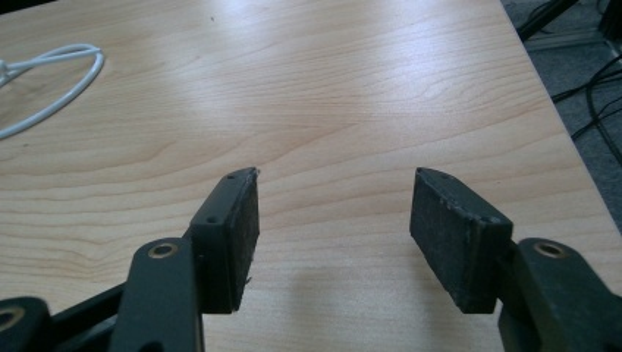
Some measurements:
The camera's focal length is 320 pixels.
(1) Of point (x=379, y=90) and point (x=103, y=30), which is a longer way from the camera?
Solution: point (x=103, y=30)
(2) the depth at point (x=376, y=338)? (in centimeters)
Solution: 10.3
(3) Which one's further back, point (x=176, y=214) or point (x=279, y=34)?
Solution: point (x=279, y=34)
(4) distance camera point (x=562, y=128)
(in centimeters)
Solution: 13.3
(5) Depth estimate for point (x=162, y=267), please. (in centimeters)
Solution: 6.2
